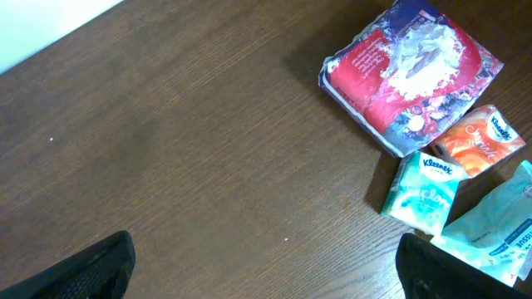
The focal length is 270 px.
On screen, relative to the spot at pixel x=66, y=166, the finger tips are lower.
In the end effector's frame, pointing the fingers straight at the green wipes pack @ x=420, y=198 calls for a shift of 15.2 centimetres to the right and 8.3 centimetres down.
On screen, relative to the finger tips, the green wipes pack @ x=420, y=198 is higher.
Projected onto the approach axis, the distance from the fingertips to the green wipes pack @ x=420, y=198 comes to 14.8 centimetres.
